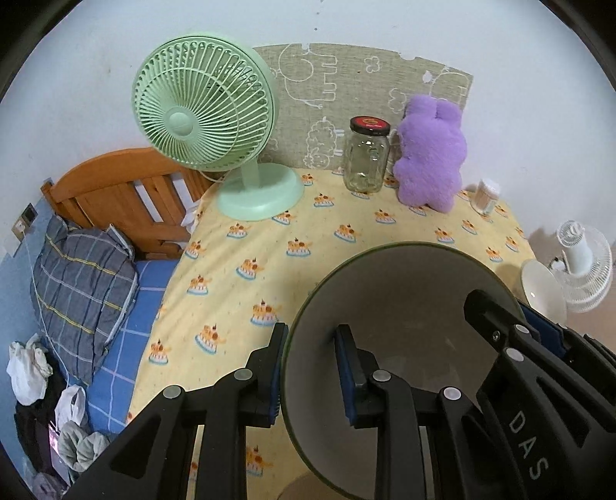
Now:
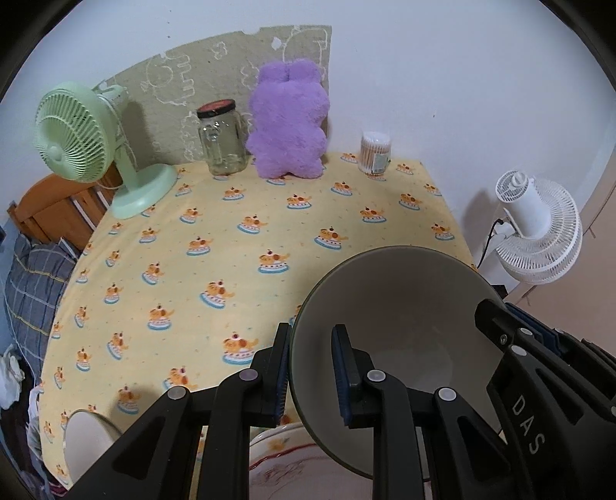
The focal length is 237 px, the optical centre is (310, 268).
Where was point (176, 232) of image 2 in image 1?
[337, 249]
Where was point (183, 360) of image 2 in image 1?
hidden
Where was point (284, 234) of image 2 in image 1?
hidden
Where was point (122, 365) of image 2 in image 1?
hidden
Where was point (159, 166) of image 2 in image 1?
[278, 166]
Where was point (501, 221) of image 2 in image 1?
[557, 259]
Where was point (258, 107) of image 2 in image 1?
[415, 138]
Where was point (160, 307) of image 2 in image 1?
hidden
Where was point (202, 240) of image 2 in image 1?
hidden
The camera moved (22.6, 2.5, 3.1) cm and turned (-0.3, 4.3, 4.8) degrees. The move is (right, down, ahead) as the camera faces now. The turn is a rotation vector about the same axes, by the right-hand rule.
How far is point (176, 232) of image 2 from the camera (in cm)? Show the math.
Same point in image 1: (337, 249)
Lens distortion: too large to triangulate
Depth by eye ≈ 33.4 cm
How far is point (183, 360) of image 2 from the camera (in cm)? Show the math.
Same point in image 1: hidden, so can't triangulate
Depth by eye ≈ 22.3 cm
